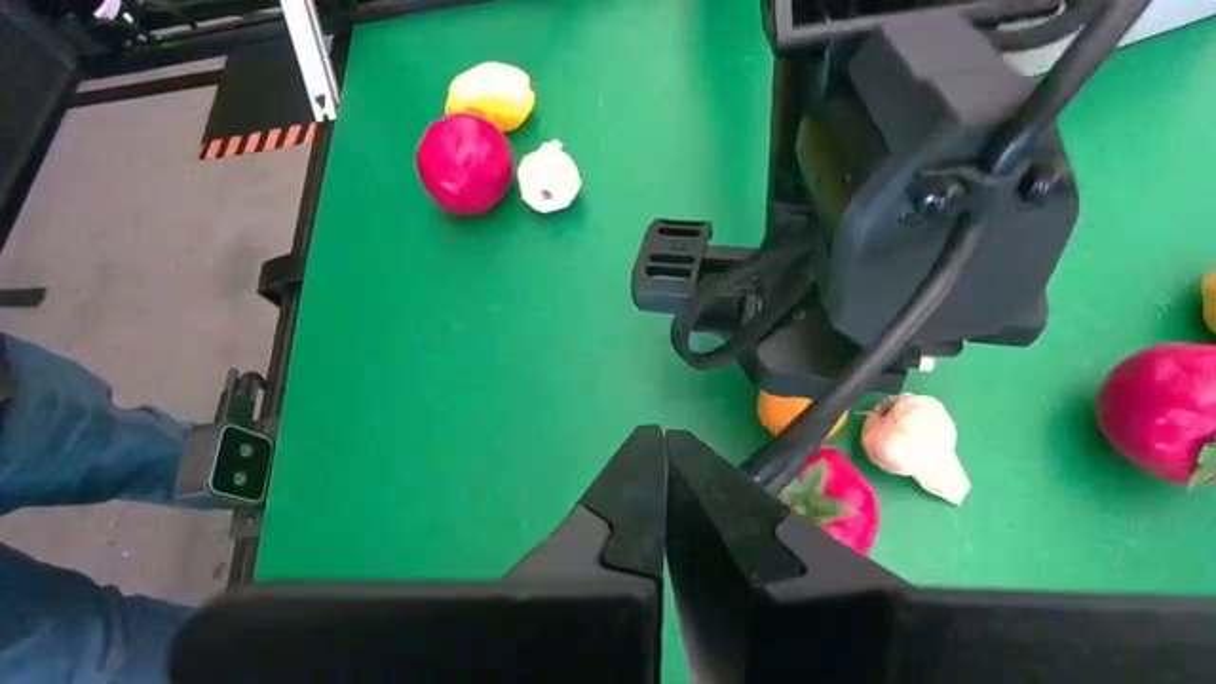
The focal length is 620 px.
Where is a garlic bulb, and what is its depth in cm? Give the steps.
Location: (909, 436)
Opposite edges: (870, 414), (958, 459)
Size in the image = √((958 − 870)² + (459 − 414)²) = 99 px
True size ≈ 4.9 cm
Depth = focal length × true size / size in the image = 620 × 4.9 / 99 = 30.7 cm
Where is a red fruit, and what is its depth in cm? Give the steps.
Location: (462, 158)
Opposite edges: (464, 114), (464, 213)
Size in the image = 213 − 114 = 99 px
True size ≈ 6.6 cm
Depth = focal length × true size / size in the image = 620 × 6.6 / 99 = 41.3 cm
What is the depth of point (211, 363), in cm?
148.5
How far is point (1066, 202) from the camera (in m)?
0.15
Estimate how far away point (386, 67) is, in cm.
54.7
